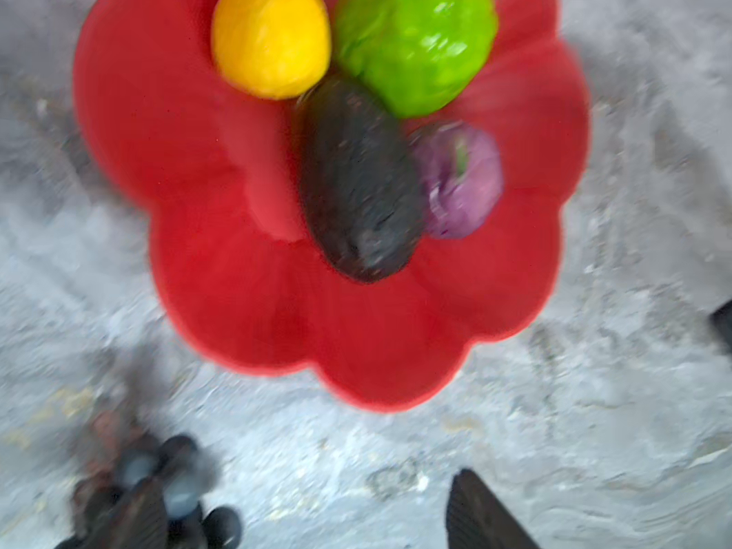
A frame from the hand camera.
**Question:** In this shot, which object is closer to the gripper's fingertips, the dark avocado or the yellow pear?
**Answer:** dark avocado

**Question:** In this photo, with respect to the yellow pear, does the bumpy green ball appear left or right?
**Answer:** right

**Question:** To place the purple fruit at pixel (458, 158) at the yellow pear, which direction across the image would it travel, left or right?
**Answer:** left

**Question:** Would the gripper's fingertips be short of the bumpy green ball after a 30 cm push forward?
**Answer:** no

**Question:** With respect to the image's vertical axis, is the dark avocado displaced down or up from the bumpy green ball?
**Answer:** down

